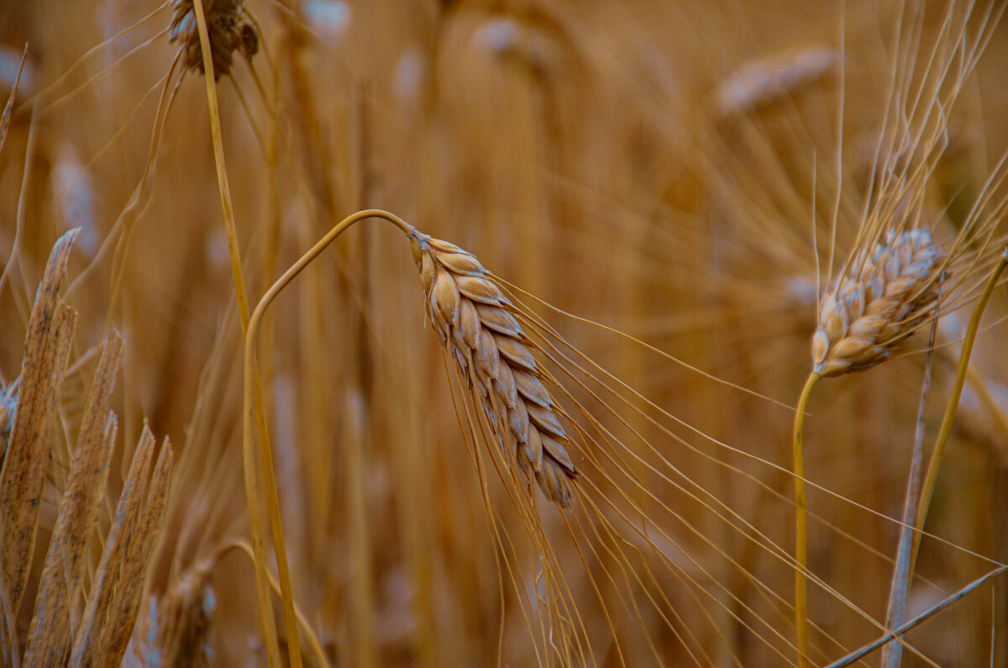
3D dist the out-of-focus wheat ear near x=877, y=302 to the wheat husk near x=495, y=363 (millimeters): 98
more remote of the point at x=323, y=180 and the wheat husk near x=495, y=363: point at x=323, y=180
distance from camera to the out-of-focus wheat ear near x=877, y=302 (millimeters): 152
the point at x=140, y=538 or the point at x=293, y=62 in front: point at x=140, y=538
distance the point at x=869, y=334 to the point at x=323, y=180 (millimeters): 156
